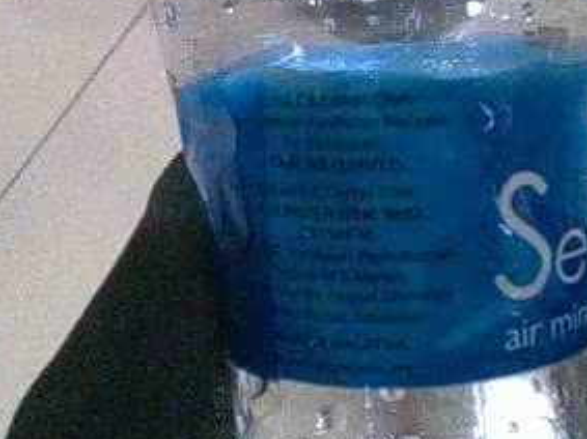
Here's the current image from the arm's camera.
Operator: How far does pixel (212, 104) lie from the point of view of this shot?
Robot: Looks like 73 mm.
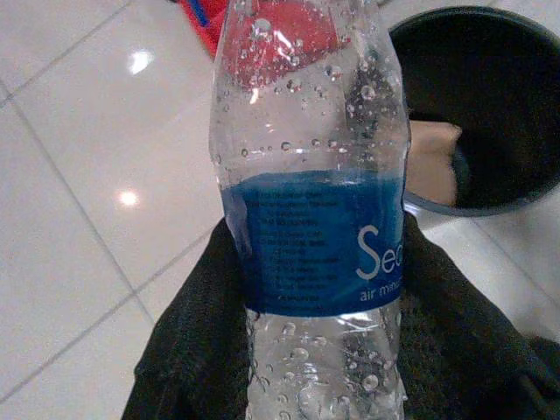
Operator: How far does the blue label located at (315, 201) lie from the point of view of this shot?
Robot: Looks like 66 mm.
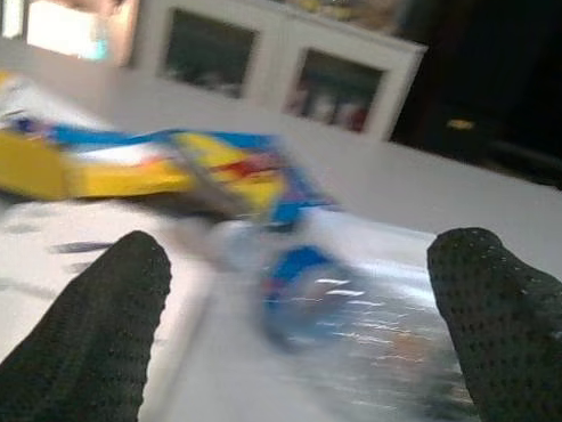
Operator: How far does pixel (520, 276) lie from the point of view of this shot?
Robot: Looks like 79 mm.
